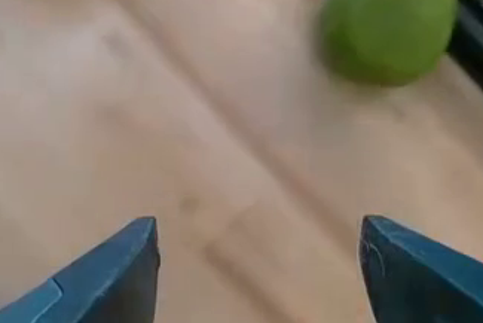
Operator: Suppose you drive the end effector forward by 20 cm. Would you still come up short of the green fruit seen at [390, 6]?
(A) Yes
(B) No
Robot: (B)
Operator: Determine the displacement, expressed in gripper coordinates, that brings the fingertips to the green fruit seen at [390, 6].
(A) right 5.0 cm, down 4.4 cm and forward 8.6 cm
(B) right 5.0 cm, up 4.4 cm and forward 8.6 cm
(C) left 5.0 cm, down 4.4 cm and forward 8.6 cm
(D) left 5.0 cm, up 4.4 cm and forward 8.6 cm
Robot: (B)
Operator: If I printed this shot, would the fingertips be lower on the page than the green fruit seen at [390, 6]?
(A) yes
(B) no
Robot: (A)
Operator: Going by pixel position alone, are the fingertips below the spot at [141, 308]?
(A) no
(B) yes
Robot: (A)
